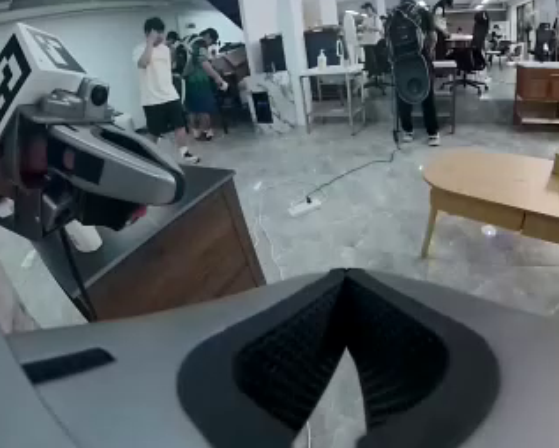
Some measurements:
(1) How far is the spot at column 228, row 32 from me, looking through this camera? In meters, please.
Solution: 5.867 meters or so.
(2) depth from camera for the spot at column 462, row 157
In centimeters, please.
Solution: It's 111.8 centimeters away.
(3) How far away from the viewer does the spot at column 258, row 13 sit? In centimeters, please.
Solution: Roughly 350.0 centimeters.
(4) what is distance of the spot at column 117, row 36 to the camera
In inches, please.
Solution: The depth is 168.0 inches.
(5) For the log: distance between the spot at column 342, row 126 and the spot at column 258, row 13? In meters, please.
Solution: About 2.422 meters.
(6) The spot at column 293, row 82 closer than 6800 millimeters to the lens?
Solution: yes
